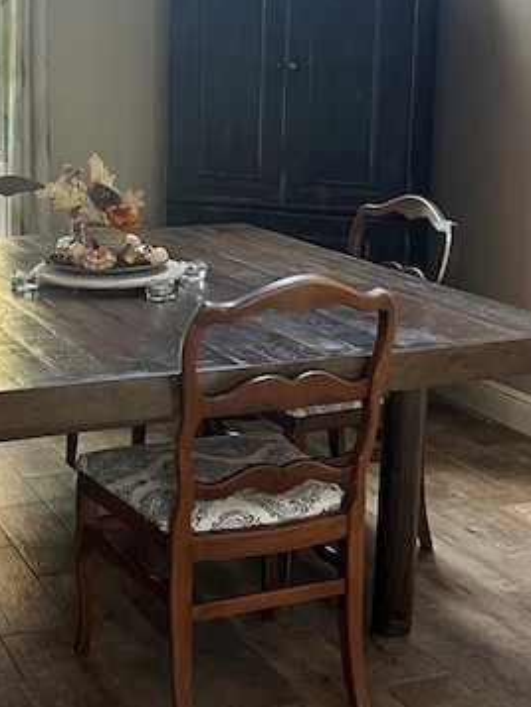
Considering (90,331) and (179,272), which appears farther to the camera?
(179,272)

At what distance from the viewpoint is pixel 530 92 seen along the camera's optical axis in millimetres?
4284

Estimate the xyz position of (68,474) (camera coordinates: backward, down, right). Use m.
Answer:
(-3.86, 0.38, -0.63)

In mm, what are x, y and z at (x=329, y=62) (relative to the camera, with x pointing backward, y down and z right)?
(-4396, -1077, 240)

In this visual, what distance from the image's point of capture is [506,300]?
447 centimetres

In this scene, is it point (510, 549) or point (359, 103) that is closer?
point (510, 549)

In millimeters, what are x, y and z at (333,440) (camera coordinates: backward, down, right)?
(-3361, 230, 181)

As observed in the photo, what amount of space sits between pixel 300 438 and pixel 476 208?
1.93 metres

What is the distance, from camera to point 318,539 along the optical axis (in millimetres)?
2517

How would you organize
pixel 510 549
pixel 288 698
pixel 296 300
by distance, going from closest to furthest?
pixel 296 300, pixel 288 698, pixel 510 549

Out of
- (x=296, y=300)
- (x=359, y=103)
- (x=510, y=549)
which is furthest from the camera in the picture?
(x=359, y=103)

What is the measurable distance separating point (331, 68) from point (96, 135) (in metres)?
1.01

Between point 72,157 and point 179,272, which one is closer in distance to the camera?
point 179,272

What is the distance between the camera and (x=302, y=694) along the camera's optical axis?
2666 millimetres

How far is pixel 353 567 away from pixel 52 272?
1.00m

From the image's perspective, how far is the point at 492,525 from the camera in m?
3.62

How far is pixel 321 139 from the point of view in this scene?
14.6ft

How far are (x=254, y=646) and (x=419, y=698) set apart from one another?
0.39 m

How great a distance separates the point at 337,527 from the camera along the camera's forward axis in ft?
8.33

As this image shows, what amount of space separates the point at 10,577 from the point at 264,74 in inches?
86.8

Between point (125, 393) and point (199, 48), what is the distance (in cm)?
265

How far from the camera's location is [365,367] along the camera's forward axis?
2391 millimetres

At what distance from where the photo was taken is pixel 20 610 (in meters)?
2.94
